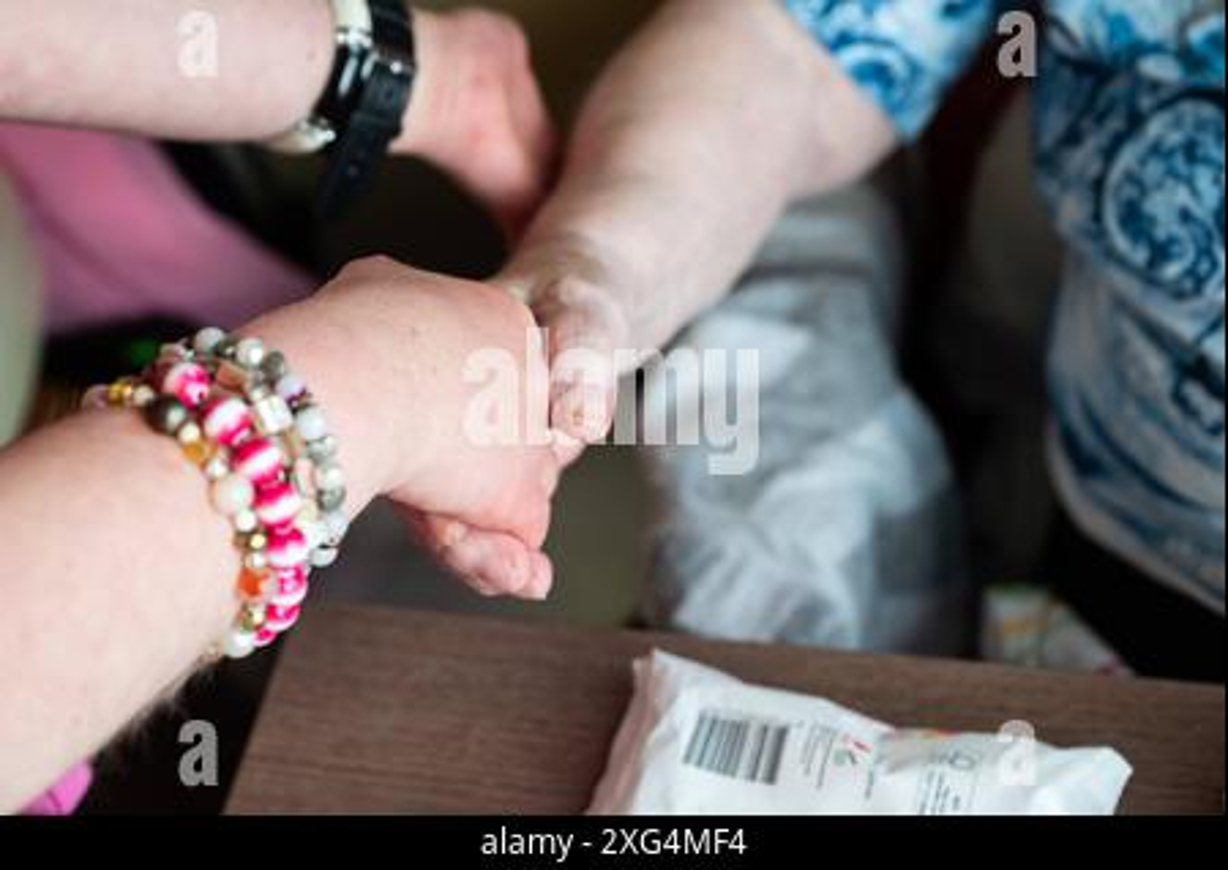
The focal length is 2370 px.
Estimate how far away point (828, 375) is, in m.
0.92
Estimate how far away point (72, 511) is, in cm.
52.4
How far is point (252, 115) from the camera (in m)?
0.74
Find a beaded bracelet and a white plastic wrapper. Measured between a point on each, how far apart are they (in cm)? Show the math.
Beaded bracelet: at (249, 467), depth ≈ 54.1 cm
White plastic wrapper: at (825, 756), depth ≈ 64.9 cm
Gap in the image plane ≈ 16.3 cm
Depth gap = 64.9 − 54.1 = 10.8 cm
Distance = √(gap in the image plane² + depth gap²) = √(16.3² + 10.8²) = 19.6 cm
